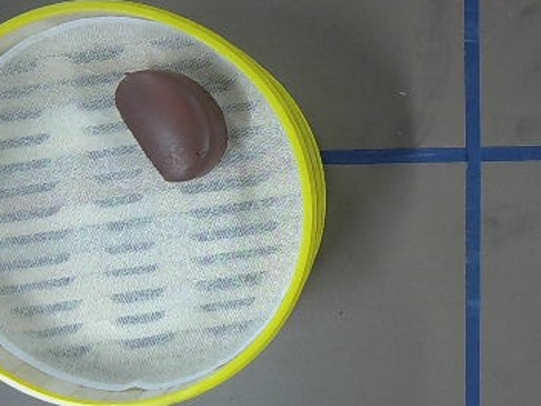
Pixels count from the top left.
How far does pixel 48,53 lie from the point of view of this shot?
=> 41.3 centimeters.
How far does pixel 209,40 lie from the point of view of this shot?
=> 36.9 centimeters.
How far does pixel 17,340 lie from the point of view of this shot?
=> 43.0 centimeters.
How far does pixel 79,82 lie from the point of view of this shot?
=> 41.5 centimeters.
